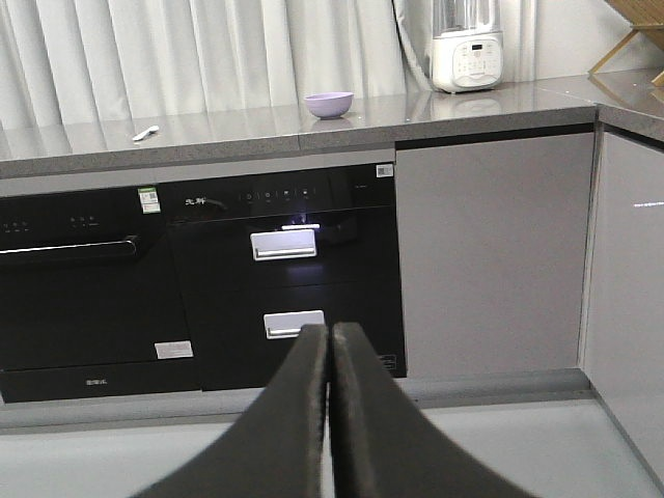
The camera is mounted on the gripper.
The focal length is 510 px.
**Find the depth of the point at (x=522, y=438). In feet, please. No need to be exact. Number only.**
4

**Length of the straight line joining the point at (x=252, y=461) and the point at (x=26, y=57)? In feet, please. No need to be exact. Number only.**
7

**Which is nearest the camera out of the point at (x=252, y=461) and the point at (x=142, y=447)?**
point at (x=252, y=461)

**Depth-wise, how much farther is the point at (x=26, y=57) than the point at (x=117, y=157)? In feet, please. No need to be exact. Number only.**
2

**Tell me the distance between the camera and the point at (x=435, y=80). In feet, please. No need to be exact. Number only.**
5

**Under 3.6 ft from the camera, the point at (x=86, y=368)? Reply YES or NO.**
NO

